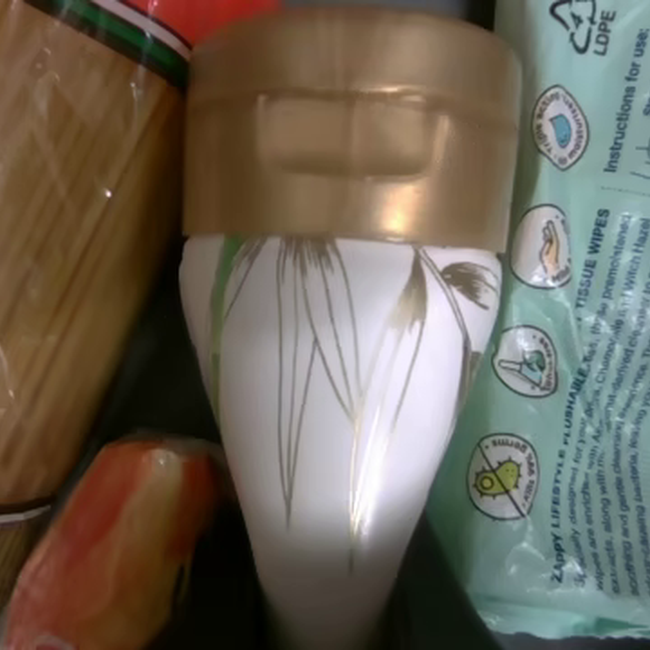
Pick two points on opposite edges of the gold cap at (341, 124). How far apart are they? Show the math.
Physical span ~ 4.1 cm
Endpoints: (187, 116), (517, 134)
Span in the image = sqrt((517 - 187)**2 + (134 - 116)**2) = 330 px
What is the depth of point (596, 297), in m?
0.09
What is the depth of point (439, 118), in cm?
6.6
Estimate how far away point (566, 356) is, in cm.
8.6
